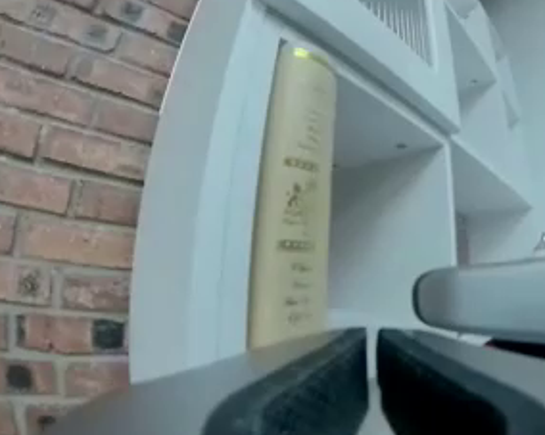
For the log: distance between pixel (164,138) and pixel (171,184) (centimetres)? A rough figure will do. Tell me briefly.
Straight-line distance, pixel (164,138) to pixel (171,184): 11 centimetres.
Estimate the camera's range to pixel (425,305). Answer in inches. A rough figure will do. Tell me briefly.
Looking through the camera, pixel (425,305) is about 4 inches away.
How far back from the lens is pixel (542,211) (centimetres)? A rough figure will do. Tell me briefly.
Along the camera's viewing axis, pixel (542,211) is 70 centimetres out.
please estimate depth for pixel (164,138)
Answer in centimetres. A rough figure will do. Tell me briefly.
Pixel (164,138) lies at roughly 31 centimetres from the camera.
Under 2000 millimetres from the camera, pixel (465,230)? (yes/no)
Yes
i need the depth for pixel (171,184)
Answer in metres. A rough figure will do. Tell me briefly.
Along the camera's viewing axis, pixel (171,184) is 0.22 metres out.
